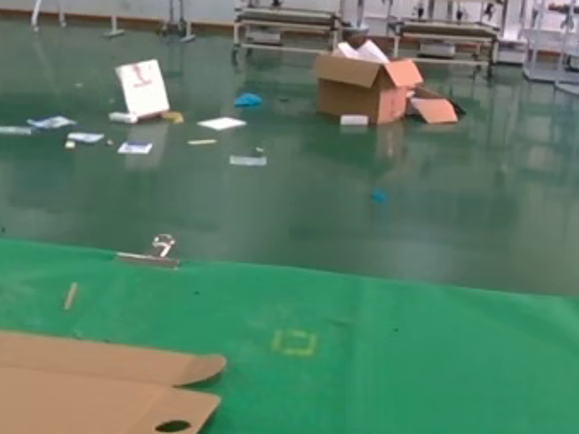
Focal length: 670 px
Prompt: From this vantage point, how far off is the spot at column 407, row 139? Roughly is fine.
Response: 409 centimeters

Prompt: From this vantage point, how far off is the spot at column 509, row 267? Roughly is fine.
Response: 261 centimeters

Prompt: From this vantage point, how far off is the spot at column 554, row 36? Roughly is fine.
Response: 531 centimeters

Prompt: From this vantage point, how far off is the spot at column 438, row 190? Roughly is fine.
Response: 332 centimeters

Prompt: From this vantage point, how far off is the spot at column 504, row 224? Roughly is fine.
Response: 296 centimeters

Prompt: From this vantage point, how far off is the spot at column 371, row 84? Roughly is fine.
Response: 422 centimeters

